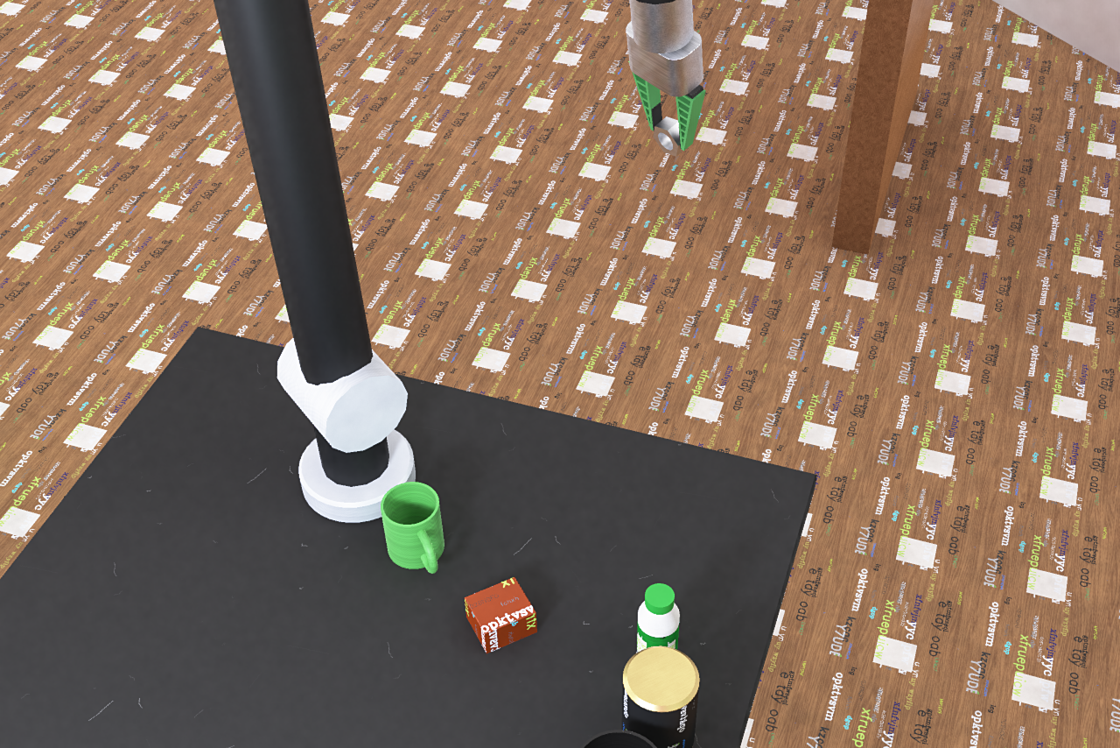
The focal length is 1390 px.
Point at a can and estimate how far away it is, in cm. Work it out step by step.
Position in the image: (661, 696)
Edge pixels: (622, 694), (697, 699)
Apparent size = √((697 − 622)² + (699 − 694)²) = 75 px
Real size ≈ 7.2 cm
Depth = focal length × real size ÷ apparent size = 1390 × 7.2 ÷ 75 = 133.4 cm
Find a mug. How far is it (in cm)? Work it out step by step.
Position in the image: (415, 538)
Edge pixels: (407, 483), (417, 568)
Apparent size = √((417 − 407)² + (568 − 483)²) = 86 px
Real size ≈ 9.6 cm
Depth = focal length × real size ÷ apparent size = 1390 × 9.6 ÷ 86 = 155.2 cm
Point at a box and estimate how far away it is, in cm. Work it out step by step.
Position in the image: (500, 615)
Edge pixels: (472, 626), (530, 602)
Apparent size = √((530 − 472)² + (626 − 602)²) = 63 px
Real size ≈ 6.7 cm
Depth = focal length × real size ÷ apparent size = 1390 × 6.7 ÷ 63 = 147.8 cm
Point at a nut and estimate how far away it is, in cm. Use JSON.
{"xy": [668, 136], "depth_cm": 163.8}
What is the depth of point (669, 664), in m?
1.35
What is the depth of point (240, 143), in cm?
371.6
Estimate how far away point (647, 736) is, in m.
1.35
